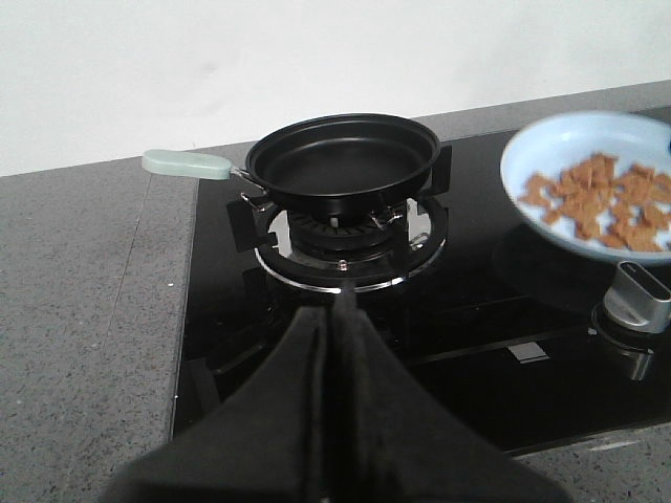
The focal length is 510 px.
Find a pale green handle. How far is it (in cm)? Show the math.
Pixel: (171, 162)
Edge pixels: (141, 159), (231, 169)
Span in pixels = √((231 − 141)² + (169 − 159)²) = 91 px
Real span ≈ 6.4 cm
Distance from the camera = focal length × real span / span in pixels = 510 × 6.4 / 91 = 35.9 cm
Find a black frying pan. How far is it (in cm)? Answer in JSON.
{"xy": [339, 165], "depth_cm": 48.3}
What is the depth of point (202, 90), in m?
0.657
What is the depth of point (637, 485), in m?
0.269
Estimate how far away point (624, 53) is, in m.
0.732
